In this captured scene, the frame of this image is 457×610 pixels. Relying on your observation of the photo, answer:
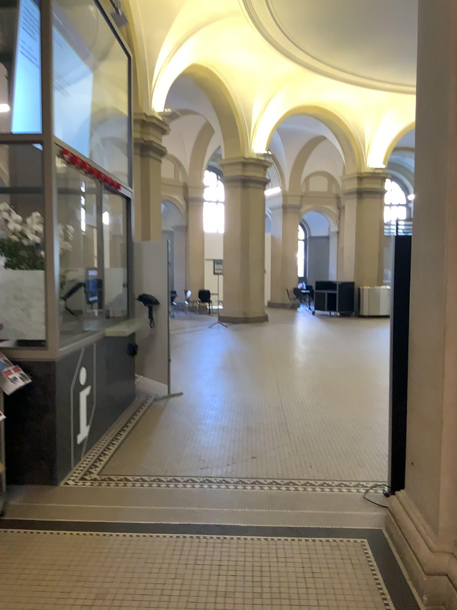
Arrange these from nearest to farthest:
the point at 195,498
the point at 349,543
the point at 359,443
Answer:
the point at 349,543, the point at 195,498, the point at 359,443

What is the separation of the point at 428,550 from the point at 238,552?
99 cm

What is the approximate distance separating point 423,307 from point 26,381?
2638 mm

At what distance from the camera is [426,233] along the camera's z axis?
2.69 meters

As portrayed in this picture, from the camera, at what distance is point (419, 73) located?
8.50 ft

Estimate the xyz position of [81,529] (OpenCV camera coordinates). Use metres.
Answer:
(-0.87, 1.38, 3.02)

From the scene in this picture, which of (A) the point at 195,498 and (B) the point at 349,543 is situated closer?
(B) the point at 349,543

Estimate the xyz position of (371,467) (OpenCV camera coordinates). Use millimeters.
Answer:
(1122, 1315, 3951)

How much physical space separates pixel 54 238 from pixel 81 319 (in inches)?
46.1

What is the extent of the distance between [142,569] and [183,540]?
1.09ft

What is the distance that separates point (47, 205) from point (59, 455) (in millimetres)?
1796

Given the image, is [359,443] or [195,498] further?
[359,443]

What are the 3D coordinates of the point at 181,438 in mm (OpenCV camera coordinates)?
(-417, 1253, 4531)

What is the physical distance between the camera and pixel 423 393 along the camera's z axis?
2.66m

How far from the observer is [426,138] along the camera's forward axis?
2.61m

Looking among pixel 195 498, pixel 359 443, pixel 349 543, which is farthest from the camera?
pixel 359 443

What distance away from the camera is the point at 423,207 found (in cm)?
269

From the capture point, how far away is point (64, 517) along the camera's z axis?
3.16 m

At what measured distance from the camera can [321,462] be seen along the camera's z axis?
4047 millimetres

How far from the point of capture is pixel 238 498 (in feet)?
11.3

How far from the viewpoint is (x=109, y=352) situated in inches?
192

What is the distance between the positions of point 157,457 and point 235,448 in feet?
2.22
